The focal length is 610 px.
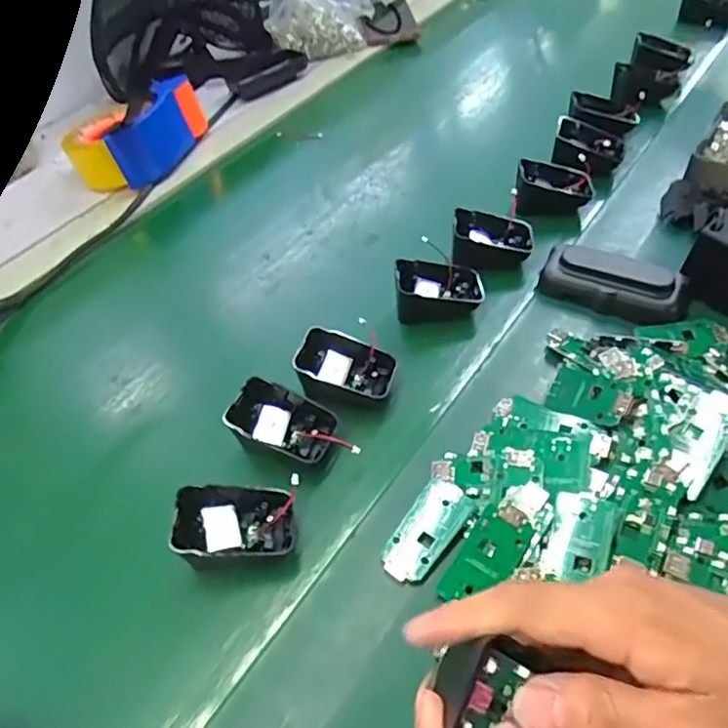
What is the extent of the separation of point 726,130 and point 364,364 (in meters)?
0.42

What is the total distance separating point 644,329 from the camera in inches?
17.81

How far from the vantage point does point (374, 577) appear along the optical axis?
1.135 ft

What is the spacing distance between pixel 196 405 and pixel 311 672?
2.130 feet

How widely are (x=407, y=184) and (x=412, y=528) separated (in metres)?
0.39

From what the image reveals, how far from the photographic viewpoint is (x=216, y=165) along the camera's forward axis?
73.6cm

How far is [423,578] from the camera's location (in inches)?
13.50

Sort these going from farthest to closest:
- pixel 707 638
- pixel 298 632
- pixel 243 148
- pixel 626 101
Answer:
pixel 243 148 > pixel 626 101 > pixel 298 632 > pixel 707 638

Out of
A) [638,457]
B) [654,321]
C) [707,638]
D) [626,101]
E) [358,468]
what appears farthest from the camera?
[626,101]

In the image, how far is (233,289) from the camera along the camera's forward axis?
813 millimetres

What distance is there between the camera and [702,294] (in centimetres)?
47.0

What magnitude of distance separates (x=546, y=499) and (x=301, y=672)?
161 millimetres

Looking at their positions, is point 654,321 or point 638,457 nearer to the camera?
point 638,457

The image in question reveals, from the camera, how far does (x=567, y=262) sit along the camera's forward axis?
1.572 ft

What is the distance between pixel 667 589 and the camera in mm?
220

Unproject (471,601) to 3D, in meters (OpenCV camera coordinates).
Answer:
(0.040, 0.089, 0.230)

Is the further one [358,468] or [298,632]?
[358,468]

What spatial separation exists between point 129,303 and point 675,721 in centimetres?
73.6

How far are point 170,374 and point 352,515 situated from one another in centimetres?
53.7

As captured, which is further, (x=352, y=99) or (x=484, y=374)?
(x=352, y=99)

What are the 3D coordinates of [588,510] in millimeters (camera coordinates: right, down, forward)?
(123, 80, 335)

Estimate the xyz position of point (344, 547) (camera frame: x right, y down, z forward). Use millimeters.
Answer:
(-11, 109, 364)

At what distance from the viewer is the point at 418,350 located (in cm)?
47.6
